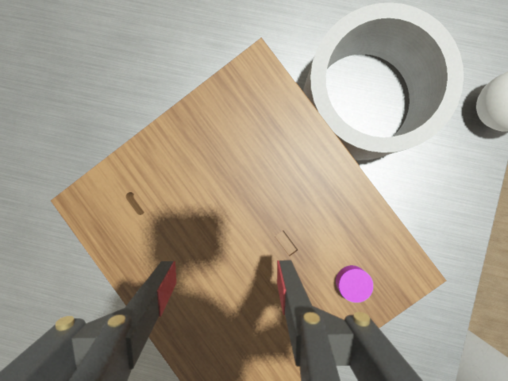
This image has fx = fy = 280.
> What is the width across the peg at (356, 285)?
~2 cm
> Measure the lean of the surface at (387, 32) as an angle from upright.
~0°
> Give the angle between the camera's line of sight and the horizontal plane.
~87°
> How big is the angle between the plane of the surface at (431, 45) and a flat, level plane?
~90°
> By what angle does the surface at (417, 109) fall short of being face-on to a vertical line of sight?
~90°
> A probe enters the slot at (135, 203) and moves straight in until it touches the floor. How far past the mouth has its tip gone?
~1 cm
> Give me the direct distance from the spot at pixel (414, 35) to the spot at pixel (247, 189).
~15 cm
